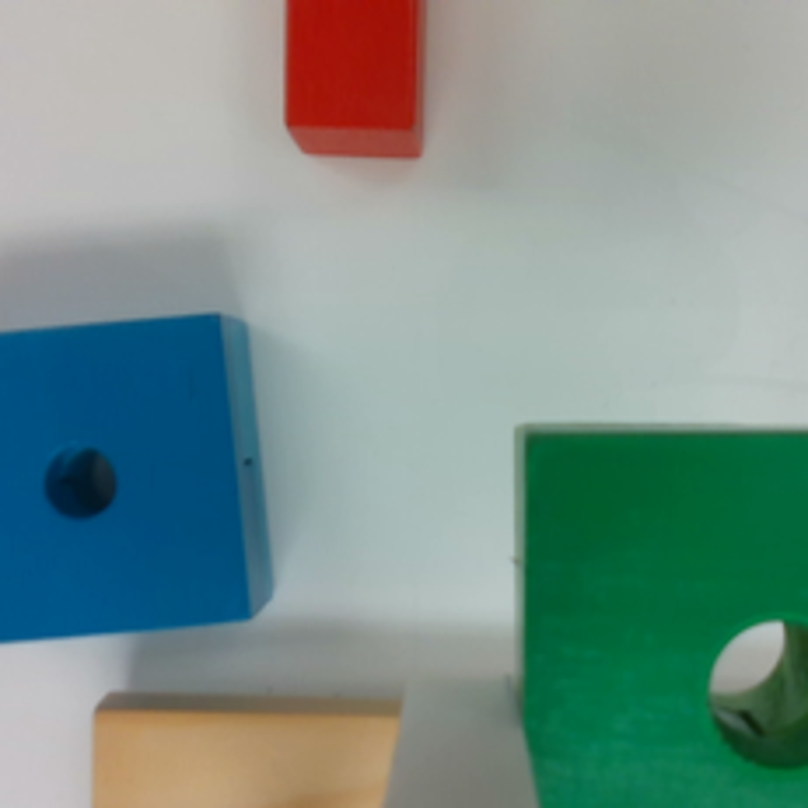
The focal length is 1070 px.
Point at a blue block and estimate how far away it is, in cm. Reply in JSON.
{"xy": [99, 480], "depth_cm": 26.7}
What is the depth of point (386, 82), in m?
0.24
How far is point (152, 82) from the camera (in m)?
0.27
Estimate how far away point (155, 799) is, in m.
0.25
